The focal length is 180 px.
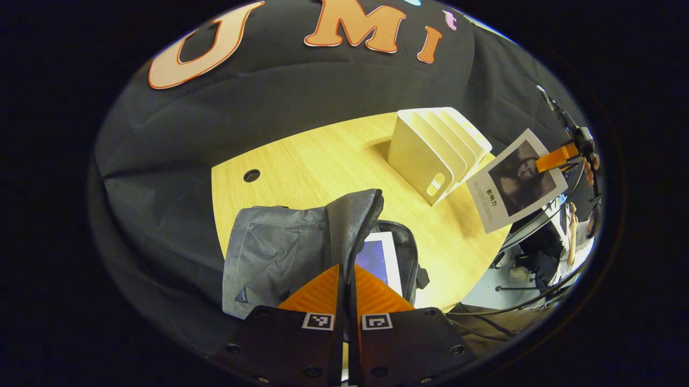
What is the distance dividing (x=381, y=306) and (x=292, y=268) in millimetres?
270

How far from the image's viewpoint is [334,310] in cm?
7.8

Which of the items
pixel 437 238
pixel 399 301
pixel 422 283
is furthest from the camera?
pixel 437 238

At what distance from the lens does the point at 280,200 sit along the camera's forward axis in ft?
1.481

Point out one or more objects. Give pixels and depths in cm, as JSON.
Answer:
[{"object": "grey schoolbag", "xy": [279, 253], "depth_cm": 32.3}, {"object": "pale wooden table", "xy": [323, 155], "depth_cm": 56.3}]

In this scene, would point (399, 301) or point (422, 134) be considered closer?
point (399, 301)

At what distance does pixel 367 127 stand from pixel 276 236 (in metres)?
0.617

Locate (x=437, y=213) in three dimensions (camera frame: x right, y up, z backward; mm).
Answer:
(274, -49, -446)

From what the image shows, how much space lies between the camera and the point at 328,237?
349mm

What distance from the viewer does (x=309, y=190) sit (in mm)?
475

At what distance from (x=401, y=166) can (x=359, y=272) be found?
0.445m

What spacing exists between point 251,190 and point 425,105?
0.896 metres

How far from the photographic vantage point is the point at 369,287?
10.4 cm

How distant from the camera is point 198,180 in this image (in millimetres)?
487

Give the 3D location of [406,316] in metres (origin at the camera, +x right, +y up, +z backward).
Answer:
(0.031, -0.066, -0.062)

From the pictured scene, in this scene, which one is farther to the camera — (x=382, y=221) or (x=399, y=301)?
(x=382, y=221)

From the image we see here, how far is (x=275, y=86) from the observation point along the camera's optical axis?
15.33 inches

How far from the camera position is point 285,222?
1.202 feet
